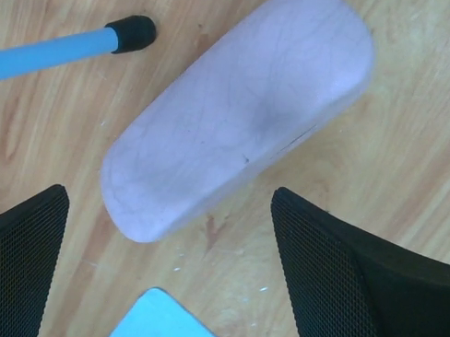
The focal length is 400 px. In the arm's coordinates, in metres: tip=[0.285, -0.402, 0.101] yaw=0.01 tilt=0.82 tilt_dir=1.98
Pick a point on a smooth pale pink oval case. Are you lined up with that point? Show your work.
Smooth pale pink oval case: at (238, 114)
Spot straight below the gripper: (205, 169)
Offset right in the image ~ 0.015 m
Offset up in the image ~ 0.027 m
Image right, in the arm's axes = (cos(yaw), sin(yaw)) = (cos(0.01), sin(0.01)) = (1.000, 0.010)
Image up, in the arm's axes = (-sin(yaw), cos(yaw)) = (-0.010, 1.000)
Move = offset right * image right + offset up * image up = 0.015 * (1.000, 0.010) + 0.027 * (-0.010, 1.000) = (0.015, 0.027) m
Target = tip + move = (0.285, -0.402) + (0.015, 0.027) = (0.300, -0.375) m
Length of the move = sqrt(0.015**2 + 0.027**2) = 0.031 m
Lined up (within 0.02 m)? 0.031 >= 0.02, so no
